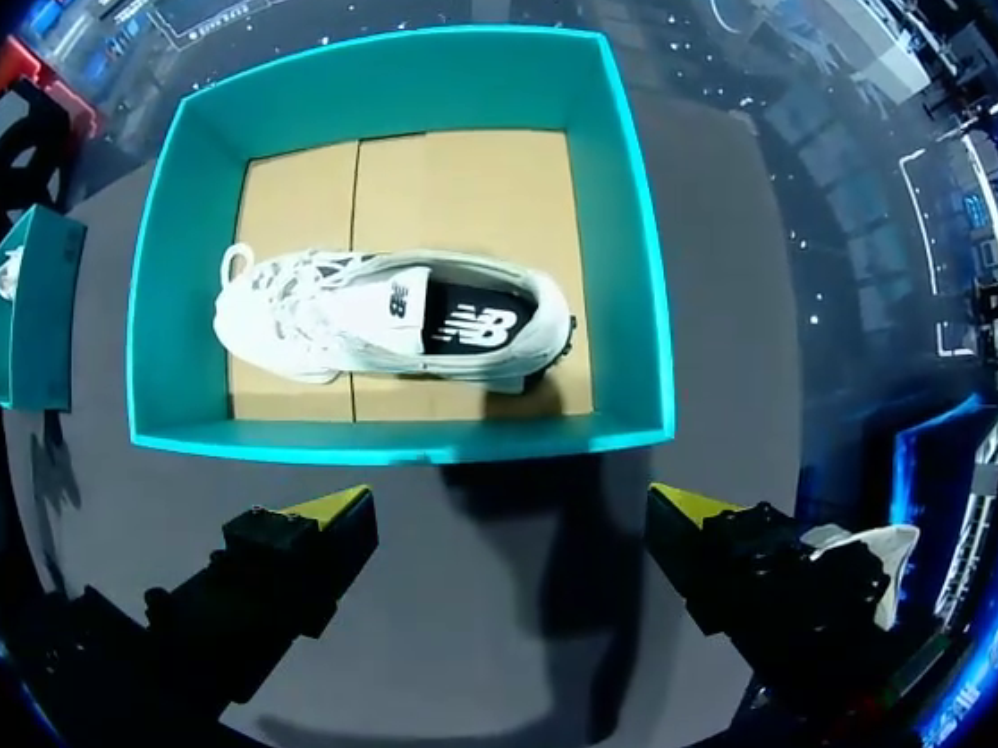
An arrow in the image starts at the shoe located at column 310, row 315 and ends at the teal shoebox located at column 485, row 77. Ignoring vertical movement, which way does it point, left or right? right
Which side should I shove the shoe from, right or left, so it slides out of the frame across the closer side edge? right
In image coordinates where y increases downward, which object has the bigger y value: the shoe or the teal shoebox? the shoe
